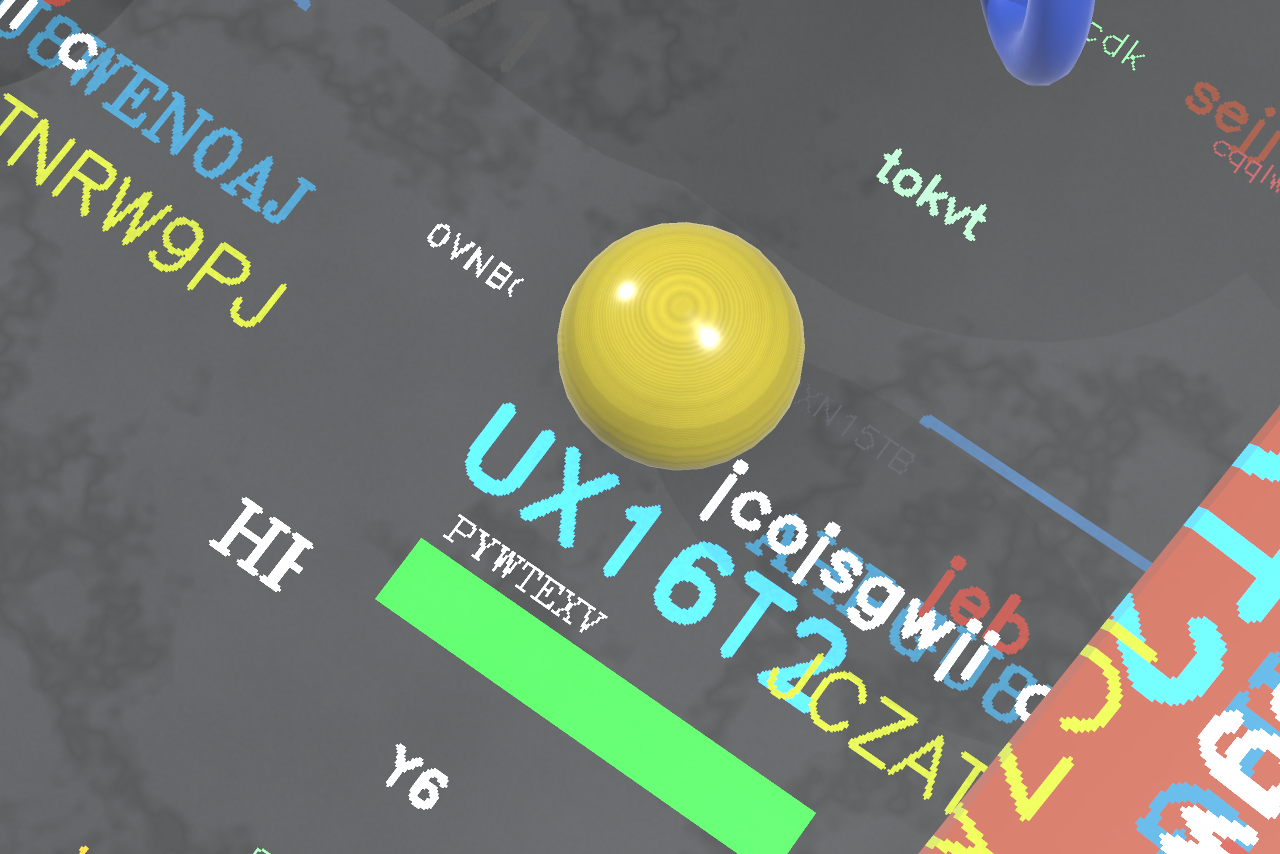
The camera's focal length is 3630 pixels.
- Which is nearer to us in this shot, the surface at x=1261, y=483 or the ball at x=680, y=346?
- The surface at x=1261, y=483
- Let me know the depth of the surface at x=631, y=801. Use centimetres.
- Approx. 58.2 cm
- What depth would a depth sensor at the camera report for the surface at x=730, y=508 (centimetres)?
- Approx. 59.7 cm
